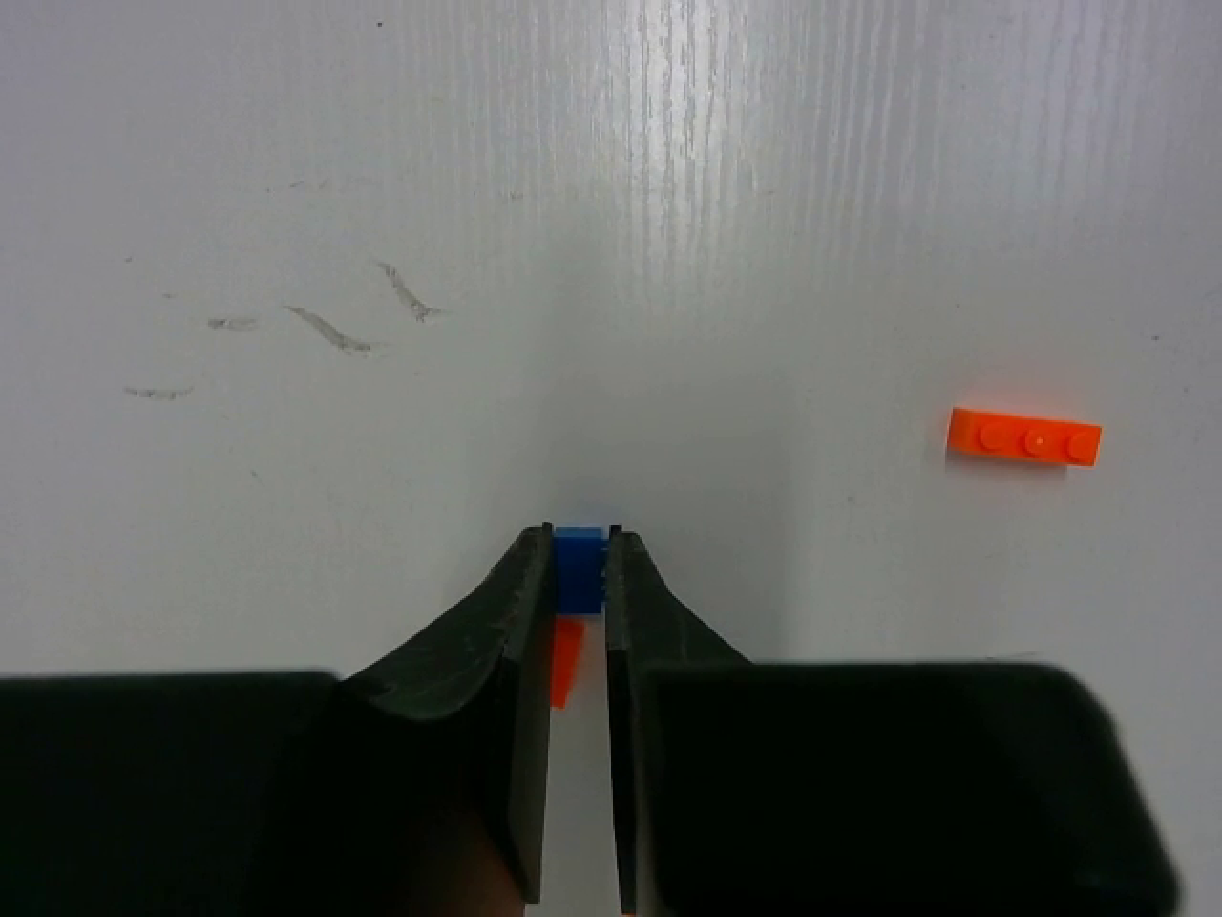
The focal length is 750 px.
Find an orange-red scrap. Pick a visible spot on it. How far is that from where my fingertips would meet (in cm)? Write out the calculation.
Where the fingertips would meet: pixel (584, 552), depth ≈ 14.9 cm
Orange-red scrap: pixel (568, 660), depth ≈ 15.1 cm
Ahead = object depth − fingertip depth = 15.1 − 14.9 = 0.2 cm
Right of the fingertips ≈ -0.3 cm
Down from the fingertips ≈ 2.2 cm
Straight-line distance = √(ahead² + right² + down²) = √(0.2² + (-0.3)² + 2.2²) = 2.2 cm
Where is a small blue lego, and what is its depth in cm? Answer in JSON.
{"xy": [577, 566], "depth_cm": 14.4}
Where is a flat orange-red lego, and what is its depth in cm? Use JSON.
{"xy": [1026, 440], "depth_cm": 13.6}
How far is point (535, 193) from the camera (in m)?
0.142
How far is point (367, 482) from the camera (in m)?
0.152
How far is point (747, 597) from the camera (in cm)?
15.2
